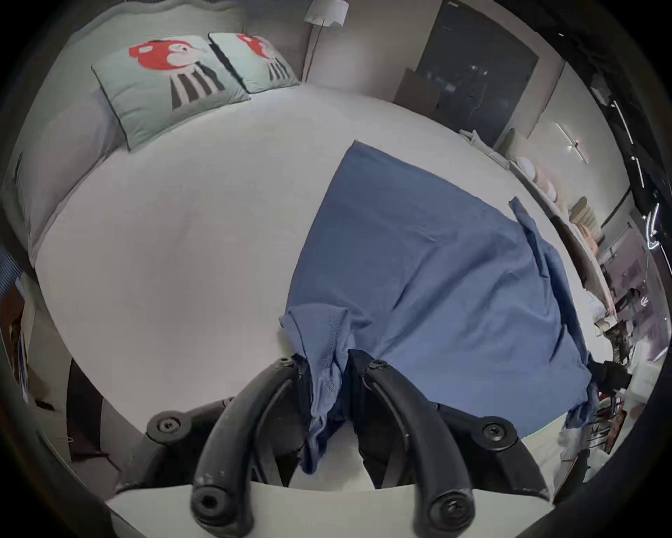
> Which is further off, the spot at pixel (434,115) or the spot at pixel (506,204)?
spot at pixel (434,115)
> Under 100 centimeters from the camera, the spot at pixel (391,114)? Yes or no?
Yes.
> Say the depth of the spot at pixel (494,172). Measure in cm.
57.9
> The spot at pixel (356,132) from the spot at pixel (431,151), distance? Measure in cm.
21.3
